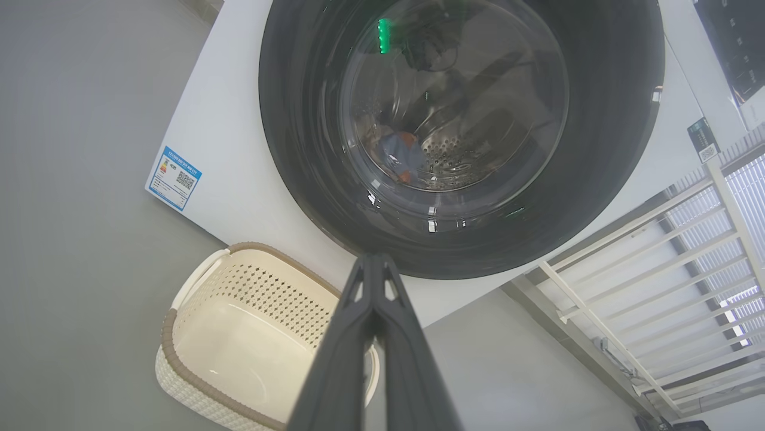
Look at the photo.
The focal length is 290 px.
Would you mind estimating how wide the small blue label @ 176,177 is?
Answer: I'd estimate 7.2 centimeters.
